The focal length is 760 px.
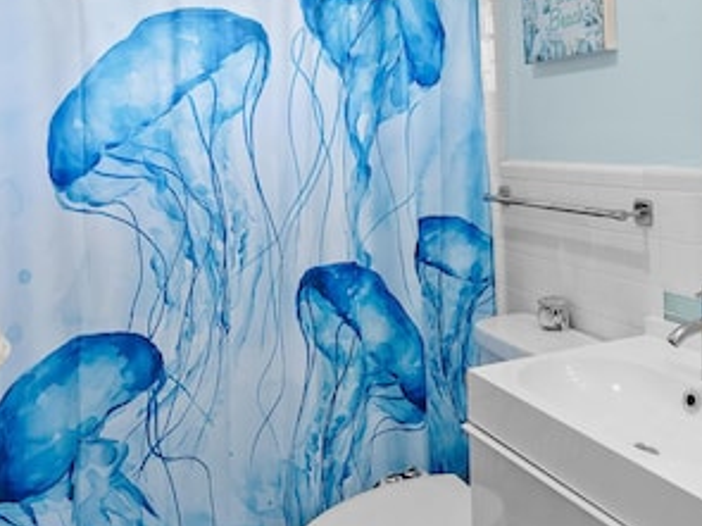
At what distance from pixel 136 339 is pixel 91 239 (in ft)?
0.90

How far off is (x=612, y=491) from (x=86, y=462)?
4.39 feet

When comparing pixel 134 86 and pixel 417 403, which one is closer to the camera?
pixel 134 86

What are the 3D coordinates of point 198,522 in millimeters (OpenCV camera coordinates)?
(-383, 666, 2177)

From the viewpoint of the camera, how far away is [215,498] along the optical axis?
86.0 inches

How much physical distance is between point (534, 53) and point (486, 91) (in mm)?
265

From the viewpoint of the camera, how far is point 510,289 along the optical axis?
245 cm

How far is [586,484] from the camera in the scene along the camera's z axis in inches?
50.2

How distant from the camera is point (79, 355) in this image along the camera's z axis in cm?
199

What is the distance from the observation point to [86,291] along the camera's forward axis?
1.98m

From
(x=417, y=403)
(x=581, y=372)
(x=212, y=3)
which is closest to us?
(x=581, y=372)

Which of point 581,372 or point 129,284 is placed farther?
point 129,284

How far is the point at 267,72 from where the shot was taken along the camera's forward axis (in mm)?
2056

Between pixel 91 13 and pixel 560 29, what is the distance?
4.02 feet

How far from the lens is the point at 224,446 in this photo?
7.11 ft

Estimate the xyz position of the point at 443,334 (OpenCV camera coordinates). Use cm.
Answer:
(29, 21, 238)

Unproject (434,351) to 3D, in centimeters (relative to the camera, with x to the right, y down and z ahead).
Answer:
(26, 26, 237)

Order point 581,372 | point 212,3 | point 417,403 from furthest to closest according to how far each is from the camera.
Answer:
point 417,403 > point 212,3 > point 581,372

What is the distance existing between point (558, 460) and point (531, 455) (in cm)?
9

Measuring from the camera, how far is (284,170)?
2103mm

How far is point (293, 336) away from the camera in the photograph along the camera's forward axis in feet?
7.17

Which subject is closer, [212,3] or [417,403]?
[212,3]

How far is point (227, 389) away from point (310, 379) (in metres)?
0.23
